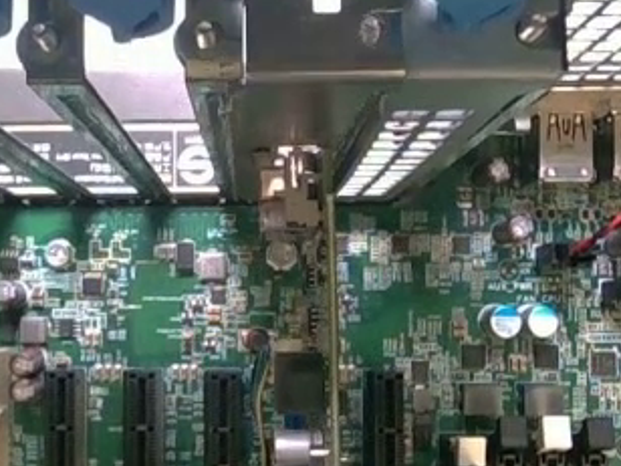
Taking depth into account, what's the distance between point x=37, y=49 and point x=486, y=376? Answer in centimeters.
15.0 centimeters
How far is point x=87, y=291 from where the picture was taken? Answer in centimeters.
20.5 centimeters
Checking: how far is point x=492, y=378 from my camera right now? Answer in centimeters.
21.0 centimeters
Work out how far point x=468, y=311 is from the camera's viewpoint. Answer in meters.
0.212 meters
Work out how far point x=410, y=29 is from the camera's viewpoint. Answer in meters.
0.103 meters
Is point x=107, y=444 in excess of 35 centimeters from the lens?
No
